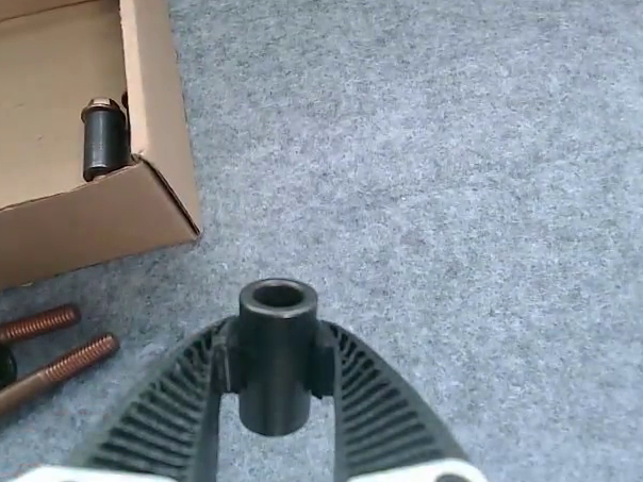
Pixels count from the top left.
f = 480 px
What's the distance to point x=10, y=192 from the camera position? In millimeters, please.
239mm.

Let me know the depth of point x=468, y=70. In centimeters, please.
24.0cm.

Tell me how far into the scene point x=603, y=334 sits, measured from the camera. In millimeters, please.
182mm.

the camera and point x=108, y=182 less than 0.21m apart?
Yes.

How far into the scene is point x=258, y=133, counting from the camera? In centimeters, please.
23.5cm.

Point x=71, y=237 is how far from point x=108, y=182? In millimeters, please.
38mm.

